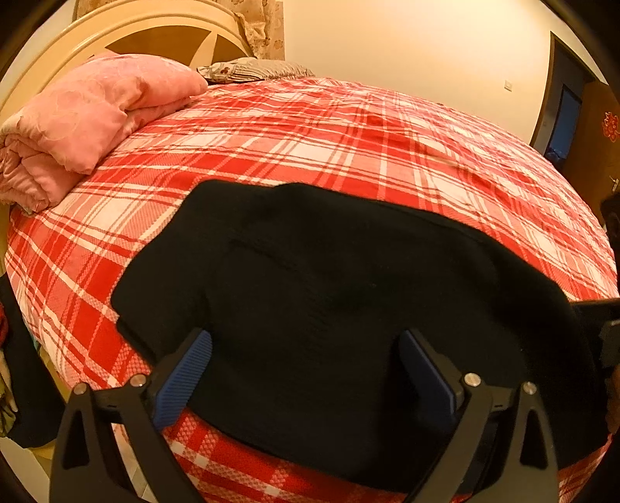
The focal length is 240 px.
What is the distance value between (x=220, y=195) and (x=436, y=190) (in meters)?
0.203

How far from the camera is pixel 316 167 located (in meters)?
0.221

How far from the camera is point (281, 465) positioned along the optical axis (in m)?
0.081

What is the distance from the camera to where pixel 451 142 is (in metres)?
0.358

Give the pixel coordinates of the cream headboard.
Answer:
(115,27)

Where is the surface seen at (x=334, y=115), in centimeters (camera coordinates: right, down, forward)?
(6.0, -27.9, 37.7)

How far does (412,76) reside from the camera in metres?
1.267

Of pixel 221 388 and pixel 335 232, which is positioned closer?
pixel 221 388

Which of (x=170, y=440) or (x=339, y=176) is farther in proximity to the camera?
(x=339, y=176)

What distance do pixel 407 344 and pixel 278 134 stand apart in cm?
29.3

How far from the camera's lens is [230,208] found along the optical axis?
0.133 m

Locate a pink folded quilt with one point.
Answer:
[89, 115]

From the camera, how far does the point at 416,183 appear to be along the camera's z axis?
21.3 cm

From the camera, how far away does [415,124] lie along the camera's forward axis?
0.390 m

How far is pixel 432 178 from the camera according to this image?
22.4 centimetres

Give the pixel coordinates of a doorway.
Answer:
[561,115]

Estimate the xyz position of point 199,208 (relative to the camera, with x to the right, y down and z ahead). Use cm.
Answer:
(-6.4, -3.5, 13.4)

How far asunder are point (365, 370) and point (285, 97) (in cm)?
58.6

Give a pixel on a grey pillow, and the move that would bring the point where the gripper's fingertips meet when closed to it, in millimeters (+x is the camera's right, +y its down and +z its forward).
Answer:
[248, 71], offset (-231, -850, 607)

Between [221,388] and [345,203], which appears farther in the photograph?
[345,203]

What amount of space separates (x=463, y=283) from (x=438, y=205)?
0.110 meters

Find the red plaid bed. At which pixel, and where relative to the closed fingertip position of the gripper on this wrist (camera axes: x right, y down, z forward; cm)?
(349, 146), offset (5.8, -18.0, 13.4)
